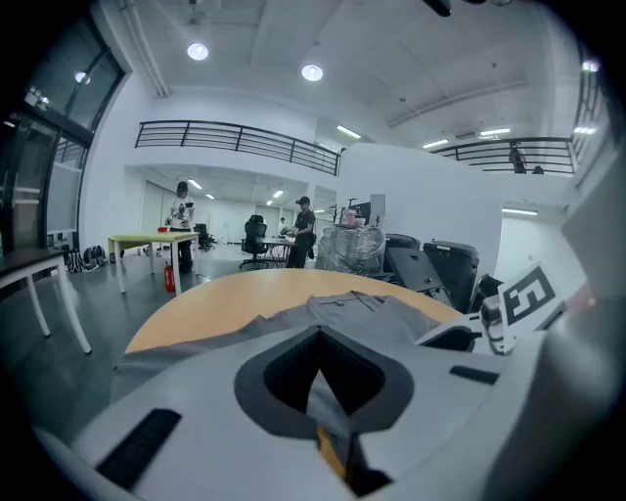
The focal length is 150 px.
Operator: Could you check which is nearer to the camera, the surface at (219, 299) or the surface at (366, 297)?
Robot: the surface at (219, 299)
Operator: Tell me if the surface at (349, 150) is beyond 300 centimetres from the camera. Write 1 for yes and 0 for no.
Robot: 1
Operator: Is the surface at (254, 175) more remote from the camera than the surface at (259, 329)? Write 1 for yes and 0 for no.
Robot: 1
Operator: Please compute the straight-line distance between the surface at (252, 134) and the surface at (366, 297). Round it. Say it as you would aloud.
Robot: four hundred sixty-five centimetres
